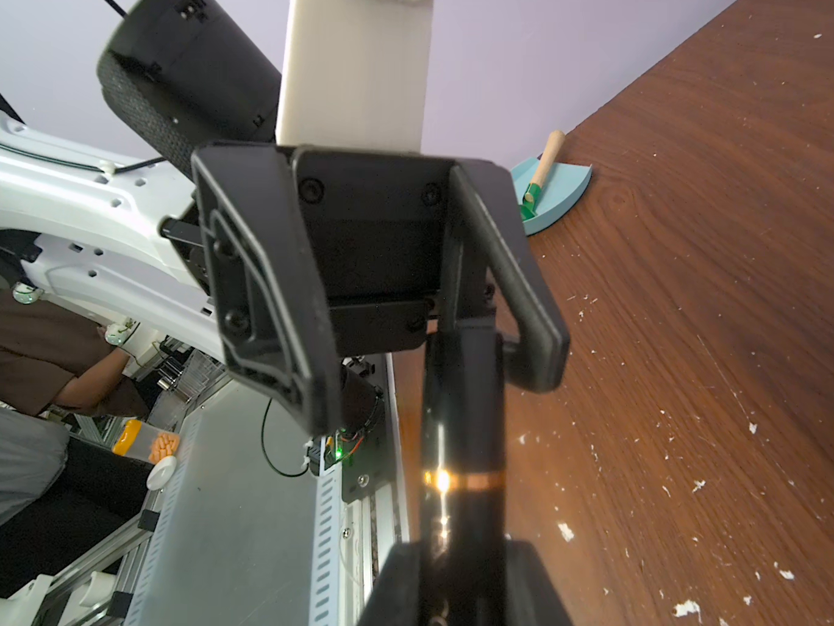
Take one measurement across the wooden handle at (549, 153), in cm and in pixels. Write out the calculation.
Physical span ≈ 8.4 cm
Edges: (537, 184), (559, 130)
Span in the image = √((559 − 537)² + (184 − 130)²) = 58 px
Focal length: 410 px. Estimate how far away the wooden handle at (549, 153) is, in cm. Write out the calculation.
Depth = focal length × physical span ÷ span in the image = 410 × 8.4 ÷ 58 = 59.4 cm
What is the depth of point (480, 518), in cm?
9.0
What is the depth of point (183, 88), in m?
0.17
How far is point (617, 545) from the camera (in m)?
0.28
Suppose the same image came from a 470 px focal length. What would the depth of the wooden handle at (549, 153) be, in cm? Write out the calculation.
Depth = focal length × physical span ÷ span in the image = 470 × 8.4 ÷ 58 = 68.1 cm
